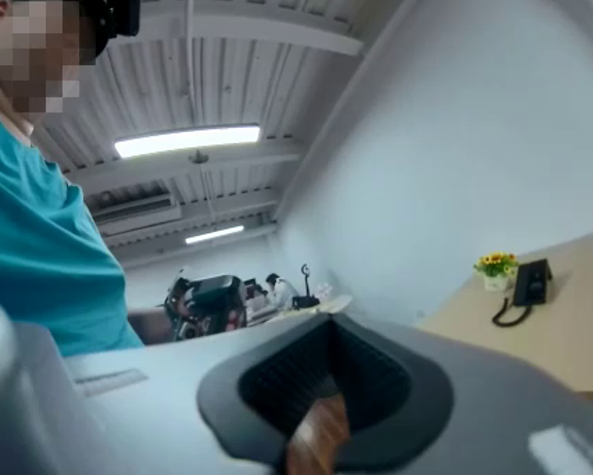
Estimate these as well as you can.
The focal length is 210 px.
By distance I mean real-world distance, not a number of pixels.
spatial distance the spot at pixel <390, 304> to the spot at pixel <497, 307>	1.51 meters
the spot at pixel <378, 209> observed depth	1.72 meters
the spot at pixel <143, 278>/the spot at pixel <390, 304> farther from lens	The spot at pixel <143, 278>
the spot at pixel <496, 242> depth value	0.86 meters
